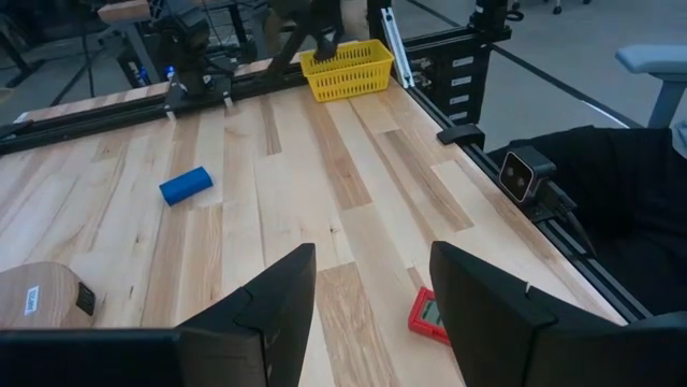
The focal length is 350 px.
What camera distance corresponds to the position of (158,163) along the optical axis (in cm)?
53.5

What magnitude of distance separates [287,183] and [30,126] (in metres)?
0.59

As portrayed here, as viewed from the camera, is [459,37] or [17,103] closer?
[459,37]

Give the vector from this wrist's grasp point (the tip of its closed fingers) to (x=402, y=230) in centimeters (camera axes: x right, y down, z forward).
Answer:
(5.0, 1.7, 26.3)

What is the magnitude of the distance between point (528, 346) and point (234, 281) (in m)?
0.33

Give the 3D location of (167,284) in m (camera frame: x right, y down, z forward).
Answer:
(-0.183, 0.090, 0.356)

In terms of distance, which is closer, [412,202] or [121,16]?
[412,202]

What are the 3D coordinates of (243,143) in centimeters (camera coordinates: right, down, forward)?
(-16.2, -8.4, 54.8)

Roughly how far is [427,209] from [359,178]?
3.94 inches

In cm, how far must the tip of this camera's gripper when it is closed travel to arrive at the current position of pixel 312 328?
21.6

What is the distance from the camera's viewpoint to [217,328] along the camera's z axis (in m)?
0.06

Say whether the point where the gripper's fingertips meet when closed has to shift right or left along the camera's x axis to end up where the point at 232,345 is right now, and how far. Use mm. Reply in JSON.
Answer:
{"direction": "left", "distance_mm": 25}

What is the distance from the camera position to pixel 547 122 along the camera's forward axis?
6.647 ft

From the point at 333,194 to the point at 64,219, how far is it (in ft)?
1.19

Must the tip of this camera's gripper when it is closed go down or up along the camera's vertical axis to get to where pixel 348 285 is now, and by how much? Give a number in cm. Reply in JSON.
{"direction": "down", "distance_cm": 6.4}

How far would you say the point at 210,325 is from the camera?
58mm

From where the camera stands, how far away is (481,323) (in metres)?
0.07

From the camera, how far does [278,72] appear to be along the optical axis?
0.68 m

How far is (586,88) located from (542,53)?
26.56 inches

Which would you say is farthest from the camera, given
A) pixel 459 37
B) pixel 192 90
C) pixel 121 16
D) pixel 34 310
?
pixel 121 16

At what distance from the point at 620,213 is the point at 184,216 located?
0.69 metres

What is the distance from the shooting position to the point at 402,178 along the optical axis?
17.16 inches

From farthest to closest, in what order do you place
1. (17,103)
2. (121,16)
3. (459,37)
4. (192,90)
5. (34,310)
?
(17,103), (121,16), (459,37), (192,90), (34,310)

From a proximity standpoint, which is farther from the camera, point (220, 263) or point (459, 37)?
point (459, 37)

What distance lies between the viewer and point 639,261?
0.49m

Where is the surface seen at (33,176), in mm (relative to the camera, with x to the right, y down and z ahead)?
(-501, -32, 553)

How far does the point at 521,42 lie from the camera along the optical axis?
2973 millimetres
